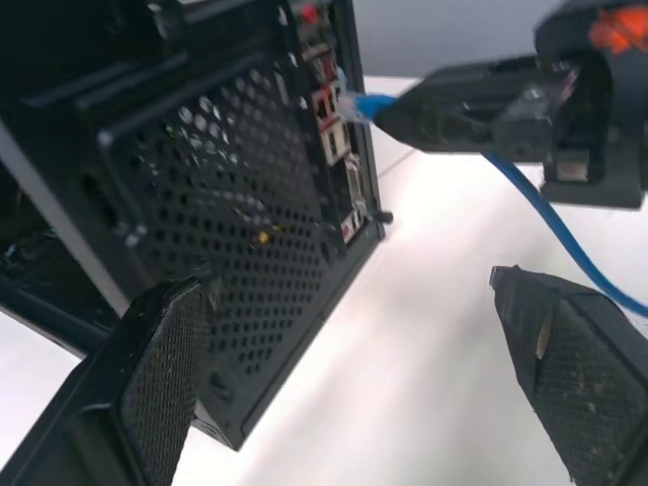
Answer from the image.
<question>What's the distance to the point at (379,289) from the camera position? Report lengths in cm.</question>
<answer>About 28.9 cm.</answer>
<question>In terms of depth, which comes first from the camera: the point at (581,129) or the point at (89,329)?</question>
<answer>The point at (581,129).</answer>
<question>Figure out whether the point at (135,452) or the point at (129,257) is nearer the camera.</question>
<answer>The point at (135,452).</answer>
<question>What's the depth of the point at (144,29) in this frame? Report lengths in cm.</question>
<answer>About 13.3 cm.</answer>
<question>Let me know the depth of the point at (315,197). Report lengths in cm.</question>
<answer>About 23.9 cm.</answer>
